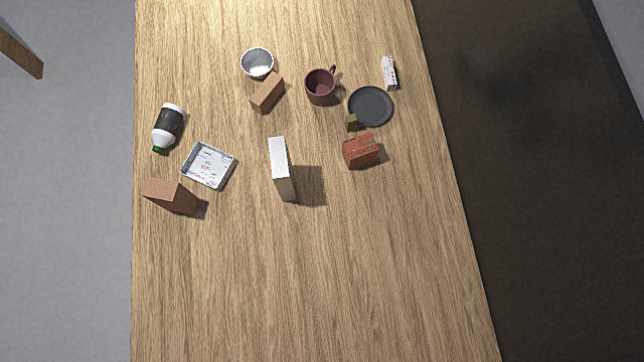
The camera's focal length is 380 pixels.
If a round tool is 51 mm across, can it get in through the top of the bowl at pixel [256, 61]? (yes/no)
yes
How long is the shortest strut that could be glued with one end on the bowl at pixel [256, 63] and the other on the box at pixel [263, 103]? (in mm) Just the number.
18
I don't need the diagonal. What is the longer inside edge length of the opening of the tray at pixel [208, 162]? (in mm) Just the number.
119
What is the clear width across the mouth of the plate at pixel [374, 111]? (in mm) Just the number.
132
